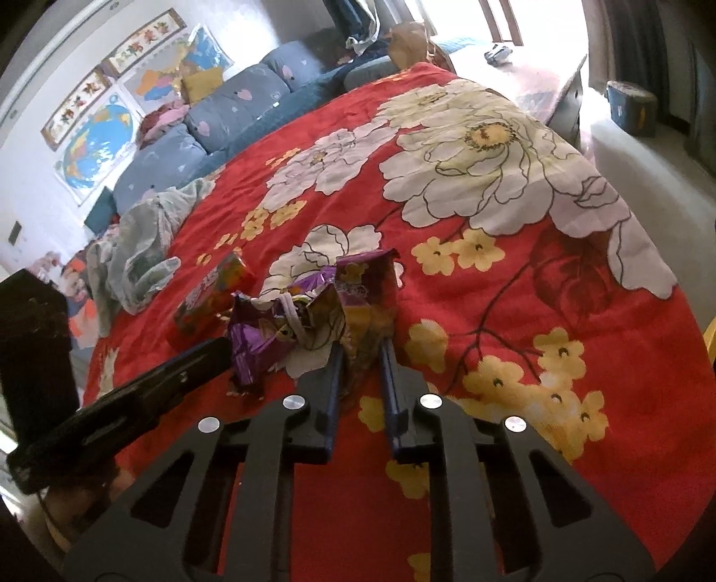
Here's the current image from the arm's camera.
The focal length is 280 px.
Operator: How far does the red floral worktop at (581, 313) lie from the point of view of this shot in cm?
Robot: 8.6 cm, roughly.
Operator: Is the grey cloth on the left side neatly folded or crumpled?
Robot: The grey cloth is crumpled.
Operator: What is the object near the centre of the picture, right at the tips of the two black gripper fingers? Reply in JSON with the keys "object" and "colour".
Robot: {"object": "wrapper", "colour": "purple"}
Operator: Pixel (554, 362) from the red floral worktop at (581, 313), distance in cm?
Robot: Somewhere around 2.5 cm.
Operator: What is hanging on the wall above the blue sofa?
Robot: Maps and floral pictures
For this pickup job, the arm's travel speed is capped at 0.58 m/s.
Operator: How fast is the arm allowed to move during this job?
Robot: 0.58 m/s at most
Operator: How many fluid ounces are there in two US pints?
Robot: 32 US fluid ounces
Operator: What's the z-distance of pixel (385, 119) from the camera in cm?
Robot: 27.7 cm or so.
